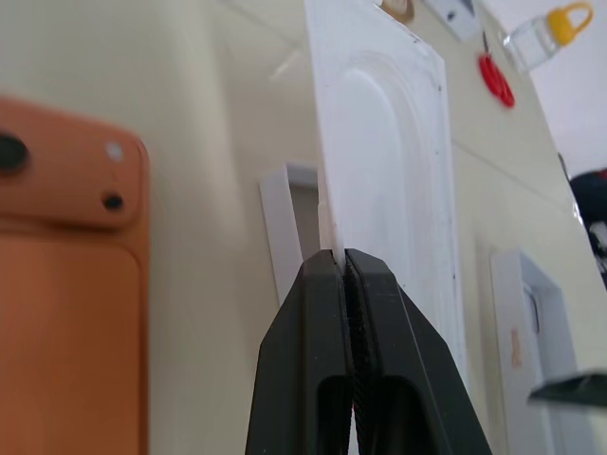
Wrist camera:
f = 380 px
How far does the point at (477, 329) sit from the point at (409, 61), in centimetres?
21.7 centimetres.

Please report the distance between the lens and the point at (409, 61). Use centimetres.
16.4 centimetres.

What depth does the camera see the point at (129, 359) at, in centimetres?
12.1 centimetres.

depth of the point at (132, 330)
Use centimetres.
12.5 centimetres.

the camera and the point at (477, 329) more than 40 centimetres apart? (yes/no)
No.

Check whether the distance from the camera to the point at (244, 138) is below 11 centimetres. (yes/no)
No.

